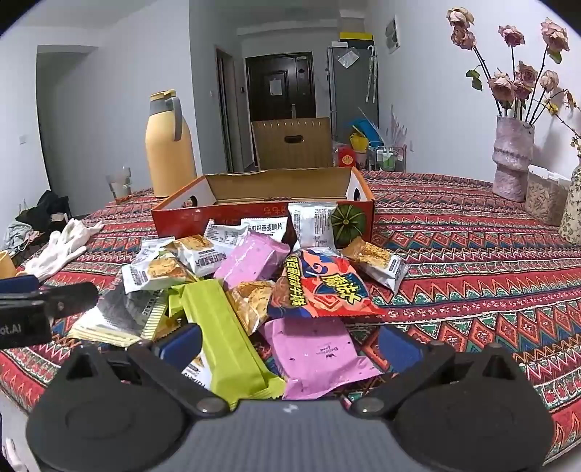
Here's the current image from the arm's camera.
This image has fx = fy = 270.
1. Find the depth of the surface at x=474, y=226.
42.2 cm.
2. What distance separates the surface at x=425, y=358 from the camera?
7.6 cm.
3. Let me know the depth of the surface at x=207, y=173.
292.9 cm.
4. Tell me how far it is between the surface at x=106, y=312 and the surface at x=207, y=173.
304.1 cm.
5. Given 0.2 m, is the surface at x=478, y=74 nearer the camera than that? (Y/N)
N.
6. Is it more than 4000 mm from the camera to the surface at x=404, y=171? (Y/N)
N.
